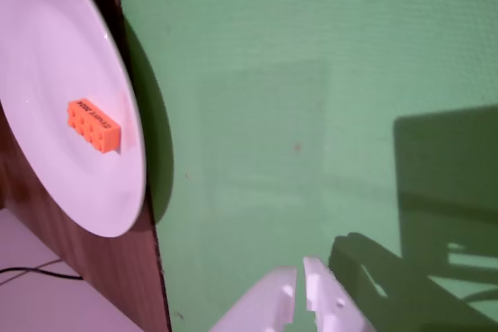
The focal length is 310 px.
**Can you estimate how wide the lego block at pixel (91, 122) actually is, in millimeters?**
The lego block at pixel (91, 122) is roughly 18 mm across.

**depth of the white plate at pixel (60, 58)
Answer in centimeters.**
The camera sees the white plate at pixel (60, 58) at a depth of 21.0 cm.

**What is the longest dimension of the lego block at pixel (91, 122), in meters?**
The overall length of the lego block at pixel (91, 122) works out to 0.040 m.

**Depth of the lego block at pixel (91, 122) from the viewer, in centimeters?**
The depth of the lego block at pixel (91, 122) is 18.6 cm.

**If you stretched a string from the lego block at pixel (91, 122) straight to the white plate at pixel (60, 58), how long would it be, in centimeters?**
The 3D distance between the lego block at pixel (91, 122) and the white plate at pixel (60, 58) comes to 6.1 cm.

